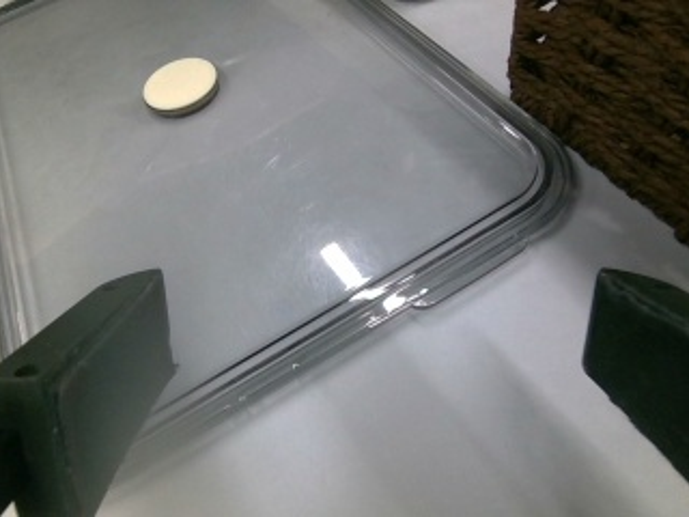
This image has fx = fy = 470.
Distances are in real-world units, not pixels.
Between point (x=455, y=373) and point (x=332, y=91), the distance is 130 mm.
Relative to the camera, point (x=513, y=126) sits at a depth of 172 mm.
Weighing point (x=509, y=171) against point (x=670, y=388) for camera distance, the nearer is point (x=670, y=388).
